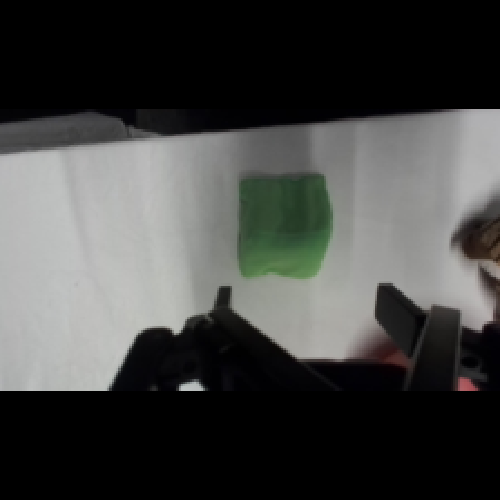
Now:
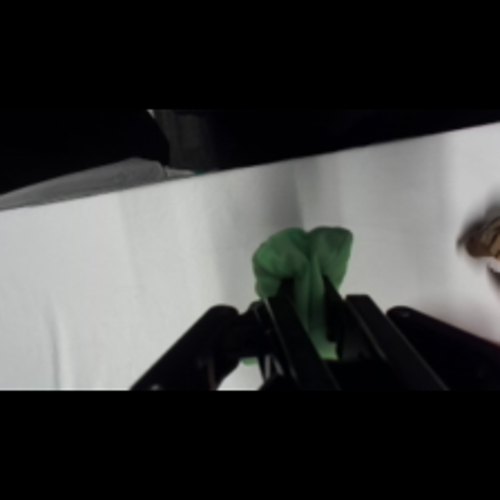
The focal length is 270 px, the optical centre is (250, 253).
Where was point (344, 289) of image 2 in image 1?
[325, 284]
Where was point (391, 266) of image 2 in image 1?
[379, 262]
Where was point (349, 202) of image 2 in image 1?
[340, 184]
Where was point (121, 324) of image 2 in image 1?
[57, 315]
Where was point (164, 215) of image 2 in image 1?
[111, 183]
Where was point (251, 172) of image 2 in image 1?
[224, 138]
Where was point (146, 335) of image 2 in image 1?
[89, 329]
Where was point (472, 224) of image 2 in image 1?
[470, 221]
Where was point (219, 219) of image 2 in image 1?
[183, 194]
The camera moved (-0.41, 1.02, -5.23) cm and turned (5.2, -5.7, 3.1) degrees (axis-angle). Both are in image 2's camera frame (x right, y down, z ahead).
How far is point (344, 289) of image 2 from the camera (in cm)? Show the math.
In image 1: (325, 284)
Lens distortion: small
With the camera's turn undone = (325, 284) rotated by (-5.2, 5.7, -3.1) degrees = (359, 306)
Parallax in y = 306 - 289 = 17 px
Pixels from centre = 306 - 253 = 53 px
Depth = (focal length * move down - pixels from centre * move ahead) / parallax = (270 * 1.02 - 53 * (-5.23)) / 17 = (275.4 - (-277.19)) / 17 = 552.59 / 17 = 32.5 cm
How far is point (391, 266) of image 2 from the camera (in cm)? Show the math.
In image 1: (379, 262)
Lens distortion: small
With the camera's turn undone = (379, 262) rotated by (-5.2, 5.7, -3.1) degrees = (416, 280)
Parallax in x = 416 - 391 = 25 px
Pixels from centre = 416 - 250 = 166 px
Depth = (focal length * move right - pixels from centre * move ahead) / parallax = (270 * (-0.41) - 166 * (-5.23)) / 25 = (-110.7 - (-868.18)) / 25 = 757.48 / 25 = 30.3 cm
